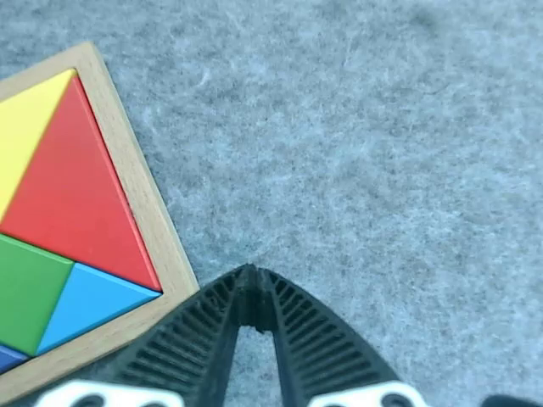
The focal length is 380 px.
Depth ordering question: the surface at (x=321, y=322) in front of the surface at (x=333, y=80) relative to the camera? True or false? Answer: true
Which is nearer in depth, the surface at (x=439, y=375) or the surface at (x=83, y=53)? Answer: the surface at (x=439, y=375)
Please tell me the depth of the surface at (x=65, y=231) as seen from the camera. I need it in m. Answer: ~0.137 metres
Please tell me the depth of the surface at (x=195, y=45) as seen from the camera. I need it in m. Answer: ~0.161 metres
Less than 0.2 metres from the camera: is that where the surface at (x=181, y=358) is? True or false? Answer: true
